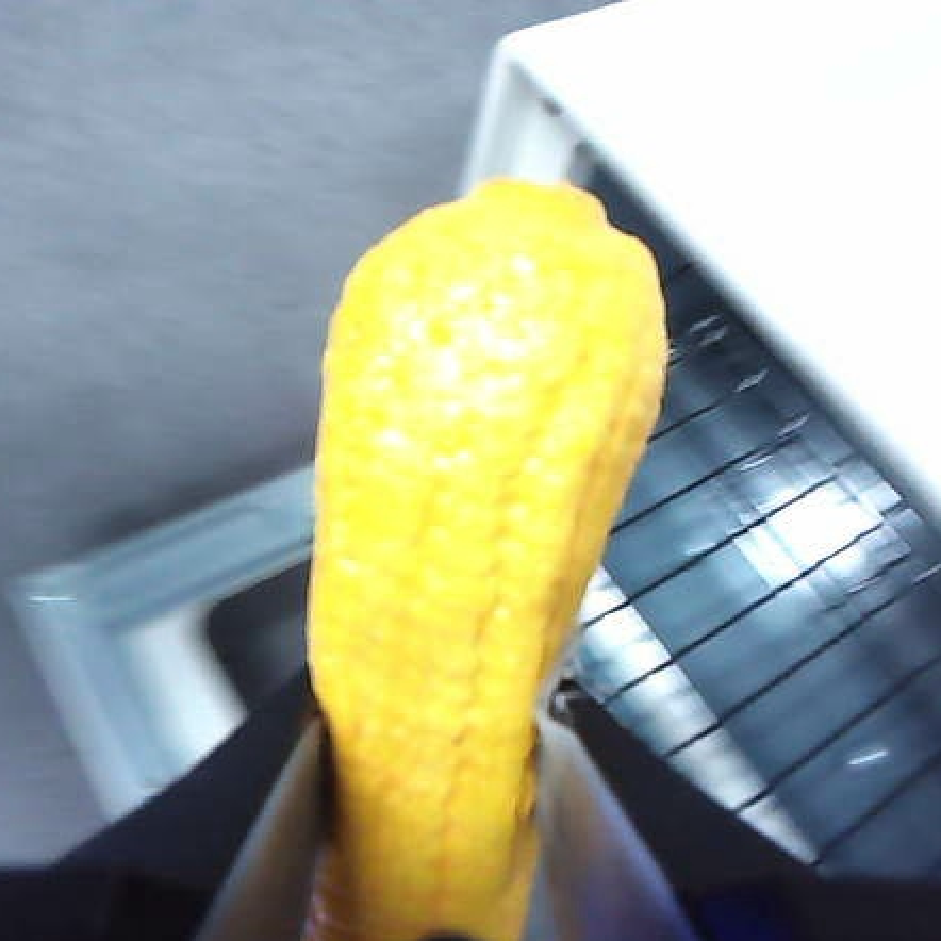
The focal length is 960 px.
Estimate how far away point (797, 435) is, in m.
0.45
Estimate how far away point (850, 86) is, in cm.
25.4
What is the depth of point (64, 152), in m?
0.48
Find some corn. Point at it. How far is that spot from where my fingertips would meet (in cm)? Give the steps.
Where the fingertips would meet: pixel (433, 691), depth ≈ 13.4 cm
Corn: pixel (494, 358), depth ≈ 9.4 cm
Forward = object depth - fingertip depth = 9.4 - 13.4 = -4.0 cm
Right of the fingertips ≈ 0.6 cm
Down from the fingertips ≈ -4.0 cm
Distance = sqrt(forward^2 + right^2 + down^2) = sqrt((-4.0)^2 + 0.6^2 + (-4.0)^2) = 5.7 cm
